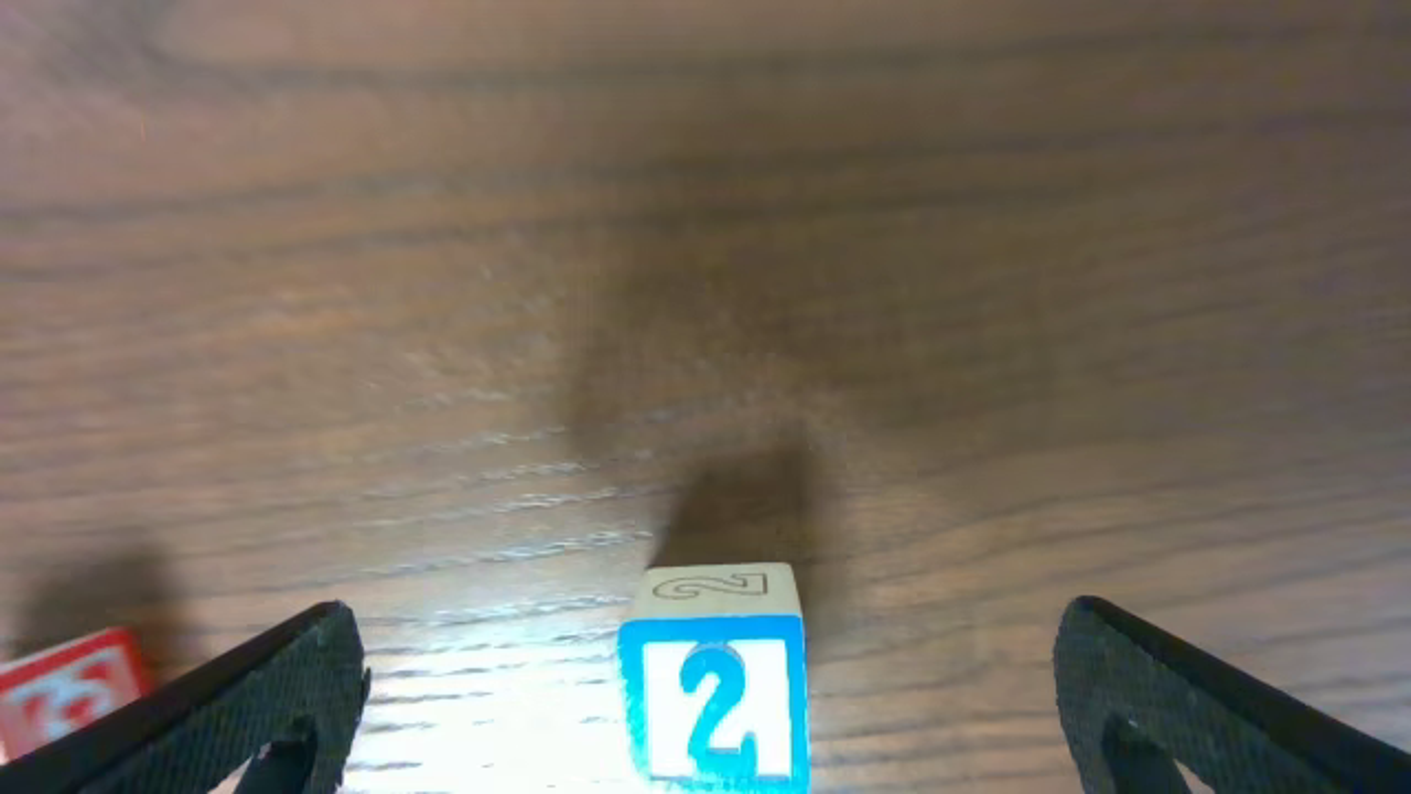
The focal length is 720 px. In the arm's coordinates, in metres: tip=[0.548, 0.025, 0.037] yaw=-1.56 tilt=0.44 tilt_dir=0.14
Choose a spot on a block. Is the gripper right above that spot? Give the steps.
Block: at (713, 629)
Going straight down, the gripper lands at: (704, 620)
Error right in the picture ≈ 0.001 m
Error up in the picture ≈ -0.001 m
Picture right, in the arm's axes = (cos(yaw), sin(yaw)) = (cos(-1.56), sin(-1.56)) = (0.011, -1.000)
Picture up, in the arm's axes = (-sin(yaw), cos(yaw)) = (1.000, 0.011)
Move = error right · picture right + error up · picture up = 0.001 · (0.011, -1.000) + (-0.001) · (1.000, 0.011) = (-0.001, -0.001) m
Target = tip + move = (0.548, 0.025) + (-0.001, -0.001) = (0.547, 0.024) m
Distance to move = √((-0.001)² + (-0.001)²) = 0.001 m
Lined up (within 0.02 m)? 0.001 < 0.02, so yes
